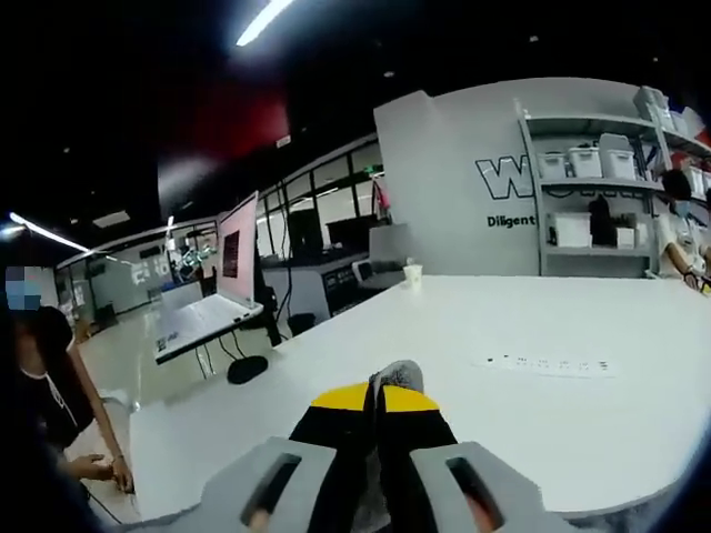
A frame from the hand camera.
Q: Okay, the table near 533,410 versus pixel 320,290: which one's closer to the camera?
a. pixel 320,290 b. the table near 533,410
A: b. the table near 533,410
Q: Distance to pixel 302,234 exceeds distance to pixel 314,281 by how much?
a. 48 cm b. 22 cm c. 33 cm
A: a. 48 cm
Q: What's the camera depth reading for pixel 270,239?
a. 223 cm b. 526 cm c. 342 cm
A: b. 526 cm
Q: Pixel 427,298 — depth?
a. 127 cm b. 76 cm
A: b. 76 cm
